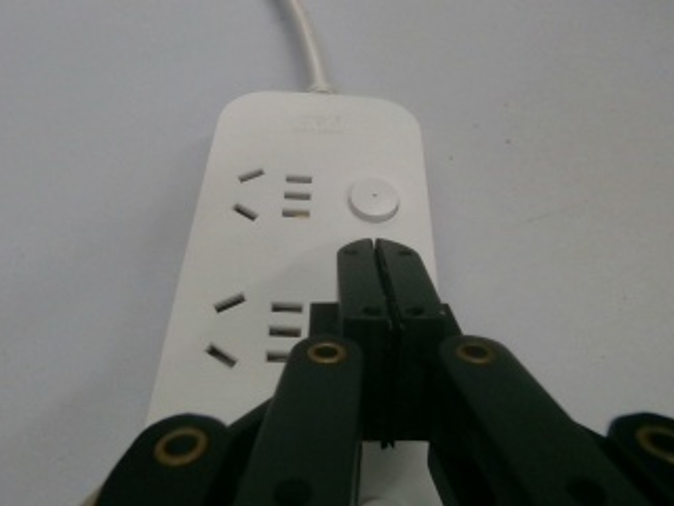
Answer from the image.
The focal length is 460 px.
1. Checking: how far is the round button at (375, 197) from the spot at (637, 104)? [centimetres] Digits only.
16.0
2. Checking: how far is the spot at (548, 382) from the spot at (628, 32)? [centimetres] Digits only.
21.0
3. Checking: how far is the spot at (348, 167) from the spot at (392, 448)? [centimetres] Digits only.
8.4
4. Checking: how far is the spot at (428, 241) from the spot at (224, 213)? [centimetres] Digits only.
5.8
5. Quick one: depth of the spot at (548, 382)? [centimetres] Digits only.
13.9
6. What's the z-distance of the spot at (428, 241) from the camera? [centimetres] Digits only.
12.9
